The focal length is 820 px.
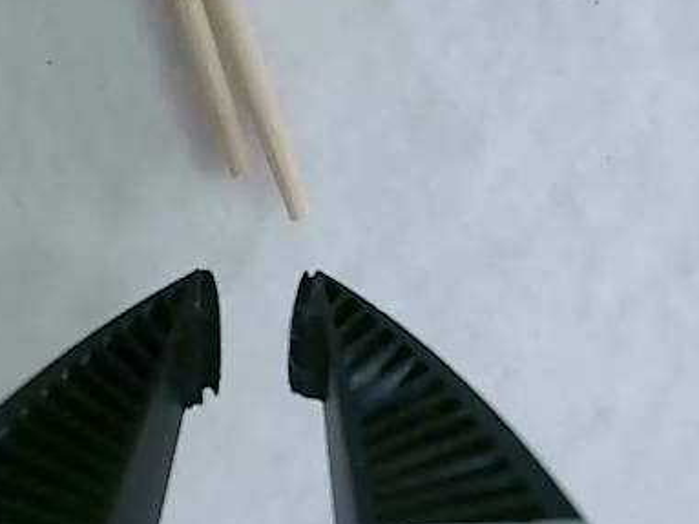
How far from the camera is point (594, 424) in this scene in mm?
191

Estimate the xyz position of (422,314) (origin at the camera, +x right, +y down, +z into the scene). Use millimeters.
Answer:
(15, 11, 173)

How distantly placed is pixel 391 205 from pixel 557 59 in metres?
0.048

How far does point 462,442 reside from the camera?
98 millimetres

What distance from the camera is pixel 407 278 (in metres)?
0.173

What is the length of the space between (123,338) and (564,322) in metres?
0.105

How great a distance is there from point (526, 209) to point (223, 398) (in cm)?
7.5

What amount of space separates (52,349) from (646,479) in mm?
134

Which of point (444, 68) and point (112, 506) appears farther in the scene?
point (444, 68)

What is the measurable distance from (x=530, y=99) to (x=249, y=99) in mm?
60

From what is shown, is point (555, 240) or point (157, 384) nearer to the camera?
point (157, 384)

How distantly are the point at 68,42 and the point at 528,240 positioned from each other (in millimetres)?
102

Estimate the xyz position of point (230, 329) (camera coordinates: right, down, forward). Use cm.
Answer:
(-2.4, 1.3, 16.3)

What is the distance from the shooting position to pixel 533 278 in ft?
0.595

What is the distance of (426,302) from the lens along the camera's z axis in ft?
0.573

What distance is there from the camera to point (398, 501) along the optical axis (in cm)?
8.9

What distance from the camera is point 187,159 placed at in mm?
157

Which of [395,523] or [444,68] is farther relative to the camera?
[444,68]

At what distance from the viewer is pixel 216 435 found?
16.4cm

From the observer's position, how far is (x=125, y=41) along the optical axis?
15.1 cm

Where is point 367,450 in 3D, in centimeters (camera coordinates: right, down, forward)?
(0.2, 2.2, 9.6)
